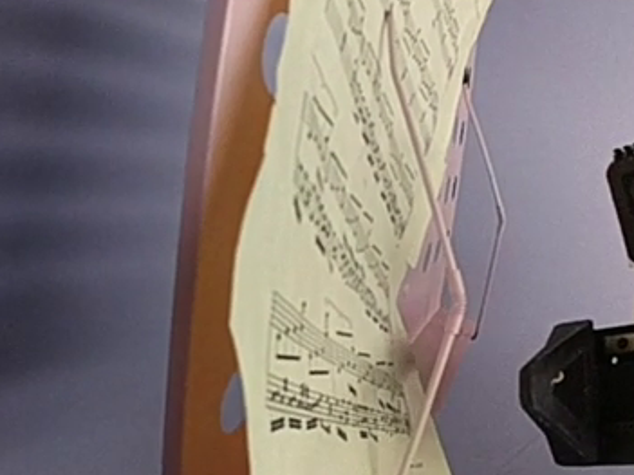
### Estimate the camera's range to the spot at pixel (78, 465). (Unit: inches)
approx. 27.7 inches

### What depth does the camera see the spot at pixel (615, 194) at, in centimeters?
approx. 26.2 centimeters

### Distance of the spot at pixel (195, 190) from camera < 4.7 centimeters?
nope

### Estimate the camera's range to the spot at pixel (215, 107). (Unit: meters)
approx. 0.113 meters

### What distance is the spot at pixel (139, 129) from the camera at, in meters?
approx. 0.643 meters

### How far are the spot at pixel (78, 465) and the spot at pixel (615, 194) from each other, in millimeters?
approx. 701 millimeters

